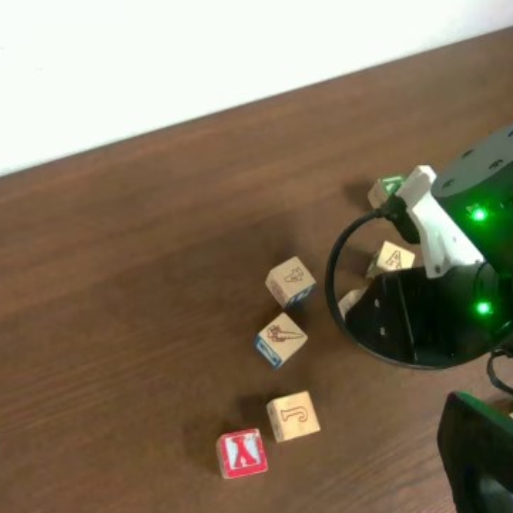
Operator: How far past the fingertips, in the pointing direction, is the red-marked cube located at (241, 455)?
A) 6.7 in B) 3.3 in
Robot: A
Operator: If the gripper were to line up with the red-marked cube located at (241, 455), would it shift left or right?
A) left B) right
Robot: B
